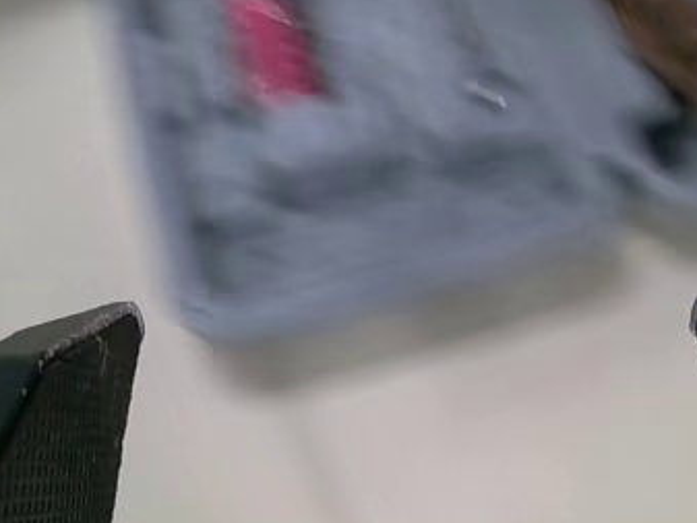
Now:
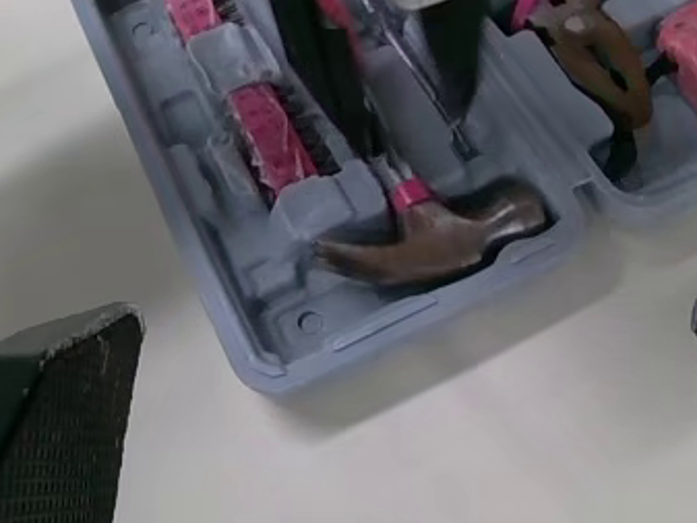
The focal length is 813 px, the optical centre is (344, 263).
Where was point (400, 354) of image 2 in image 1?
[366, 318]
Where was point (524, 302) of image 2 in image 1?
[522, 286]
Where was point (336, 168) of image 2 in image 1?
[334, 94]
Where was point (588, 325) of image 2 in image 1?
[592, 325]
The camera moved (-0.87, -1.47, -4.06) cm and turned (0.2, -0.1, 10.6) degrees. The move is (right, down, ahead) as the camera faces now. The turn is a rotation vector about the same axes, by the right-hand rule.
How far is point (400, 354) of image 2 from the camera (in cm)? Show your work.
Same point in image 1: (366, 318)
Lens distortion: small
Corrected for the turn = (366, 318) rotated by (-0.2, 0.1, -10.6) degrees = (377, 316)
Disparity in y = 316 - 354 = -38 px
Pixels from centre = 316 - 263 = 53 px
Depth = (focal length · move down - pixels from centre · move ahead) / disparity = (813 · (-1.47) - 53 · (-4.06)) / (-38) = (-1195.11 - (-215.18)) / (-38) = -979.93 / (-38) = 25.8 cm
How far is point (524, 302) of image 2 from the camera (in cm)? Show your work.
Same point in image 1: (522, 286)
Lens distortion: small
Corrected for the turn = (522, 286) rotated by (-0.2, 0.1, -10.6) degrees = (525, 256)
Disparity in y = 256 - 302 = -46 px
Pixels from centre = 256 - 263 = -7 px
Depth = (focal length · move down - pixels from centre · move ahead) / disparity = (813 · (-1.47) - (-7) · (-4.06)) / (-46) = (-1195.11 - 28.42) / (-46) = -1223.53 / (-46) = 26.6 cm
